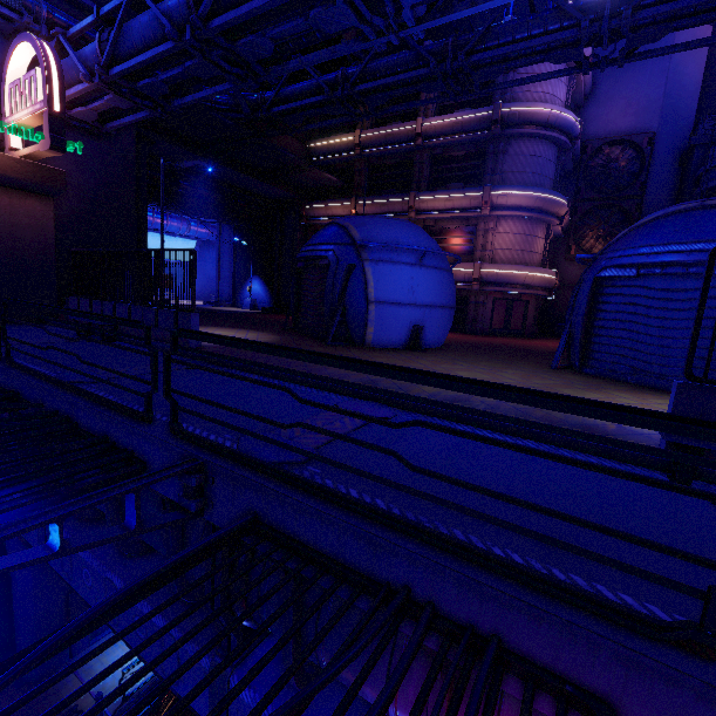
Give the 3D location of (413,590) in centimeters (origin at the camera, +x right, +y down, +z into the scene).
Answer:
(40, 168, 272)

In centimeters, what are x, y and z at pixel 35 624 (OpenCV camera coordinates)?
(-1154, 952, 1338)

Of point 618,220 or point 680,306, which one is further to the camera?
point 618,220

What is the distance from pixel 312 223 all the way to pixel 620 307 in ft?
82.4

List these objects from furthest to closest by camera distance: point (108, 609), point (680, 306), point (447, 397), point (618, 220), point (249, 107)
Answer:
point (618, 220), point (249, 107), point (680, 306), point (447, 397), point (108, 609)

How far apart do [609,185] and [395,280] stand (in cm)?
2354

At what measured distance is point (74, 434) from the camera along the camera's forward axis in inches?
203

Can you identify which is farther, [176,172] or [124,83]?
[176,172]

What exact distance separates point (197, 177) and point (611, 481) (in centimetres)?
2875

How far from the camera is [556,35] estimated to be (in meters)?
12.4

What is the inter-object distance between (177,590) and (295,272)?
14.5 metres

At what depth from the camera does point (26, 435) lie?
15.9 feet

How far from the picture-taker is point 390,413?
635 centimetres

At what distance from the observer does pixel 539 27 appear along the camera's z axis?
499 inches

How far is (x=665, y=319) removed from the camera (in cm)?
1008

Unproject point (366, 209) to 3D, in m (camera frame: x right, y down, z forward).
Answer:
(0.61, -11.10, 27.92)

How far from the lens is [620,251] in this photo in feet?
35.5

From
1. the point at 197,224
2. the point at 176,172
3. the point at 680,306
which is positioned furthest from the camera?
the point at 197,224

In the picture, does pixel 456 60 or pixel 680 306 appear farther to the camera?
pixel 456 60

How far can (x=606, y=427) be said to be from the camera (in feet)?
20.6

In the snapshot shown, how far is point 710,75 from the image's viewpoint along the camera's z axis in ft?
96.2

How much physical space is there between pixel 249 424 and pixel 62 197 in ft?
60.7

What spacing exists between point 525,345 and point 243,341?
19494 millimetres
